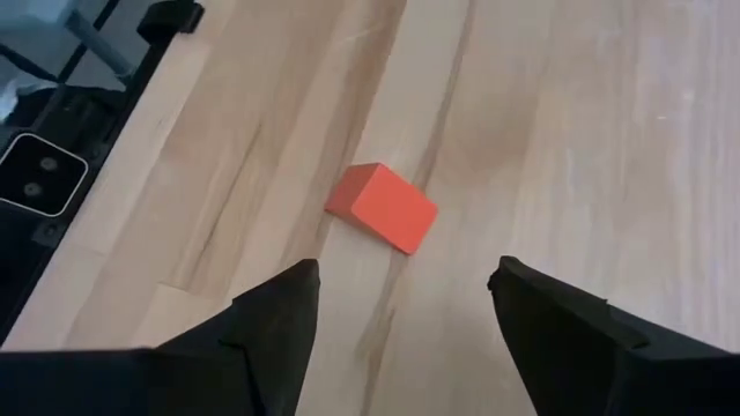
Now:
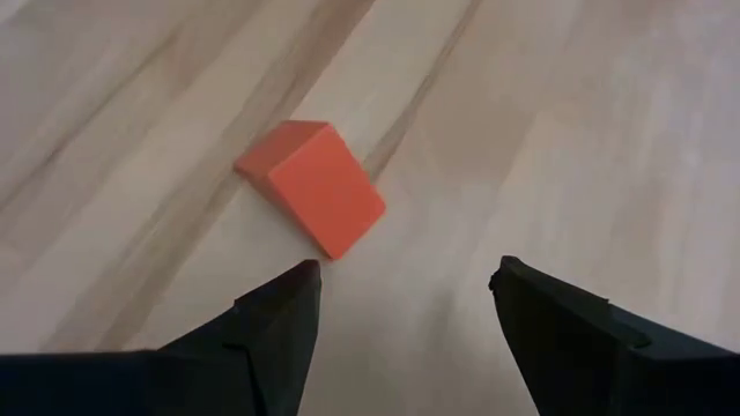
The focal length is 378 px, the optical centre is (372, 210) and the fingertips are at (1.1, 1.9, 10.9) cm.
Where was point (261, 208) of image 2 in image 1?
[351, 233]
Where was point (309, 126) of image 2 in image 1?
[367, 168]
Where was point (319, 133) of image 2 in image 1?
[376, 171]
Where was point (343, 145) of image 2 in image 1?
[394, 174]
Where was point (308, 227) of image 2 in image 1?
[386, 237]
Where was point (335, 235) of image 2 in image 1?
[407, 238]
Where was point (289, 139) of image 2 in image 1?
[356, 180]
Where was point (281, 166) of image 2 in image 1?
[357, 201]
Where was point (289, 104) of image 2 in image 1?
[348, 153]
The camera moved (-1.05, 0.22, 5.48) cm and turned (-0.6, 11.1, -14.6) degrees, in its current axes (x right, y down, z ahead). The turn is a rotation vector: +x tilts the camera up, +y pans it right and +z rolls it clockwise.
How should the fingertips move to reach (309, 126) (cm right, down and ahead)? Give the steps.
In image 1: (367, 168)
Lens distortion: small
With the camera's turn undone = (367, 168) rotated by (0.6, -11.1, 14.6) degrees = (305, 154)
Disparity in y = 154 - 126 = 28 px
Pixels from centre = 154 - 210 = -56 px
Depth = (focal length × move down - pixels from centre × move ahead) / disparity = (378 × 0.22 - (-56) × 5.48) / 28 = (83.16 - (-306.88)) / 28 = 390.04 / 28 = 13.9 cm
Right of the camera = (x - centre x) × depth / focal length = (309 - 372) × 13.9 / 378 = -2.3 cm
Down from the camera = (y - centre y) × depth / focal length = (126 - 210) × 13.9 / 378 = -3.1 cm
Offset = (right, down, depth) - fingertips = (-2.3, -3.1, 13.9) - (1.1, 1.9, 10.9) = (-3.4, -5.0, 3.0) cm
Is that point where the fingertips would close? no
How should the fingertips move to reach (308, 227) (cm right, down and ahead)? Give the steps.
In image 1: (386, 237)
Lens distortion: small
With the camera's turn undone = (386, 237) rotated by (0.6, -11.1, 14.6) degrees = (306, 227)
Disparity in x = 306 - 308 = -2 px, too small to triangulate
Depth ≈ 13.2 cm
Right of the camera = (x - centre x) × depth / focal length = (308 - 372) × 13.2 / 378 = -2.2 cm
Down from the camera = (y - centre y) × depth / focal length = (227 - 210) × 13.2 / 378 = 0.6 cm
Offset = (right, down, depth) - fingertips = (-2.2, 0.6, 13.2) - (1.1, 1.9, 10.9) = (-3.3, -1.3, 2.3) cm
Is that point where the fingertips would close? no
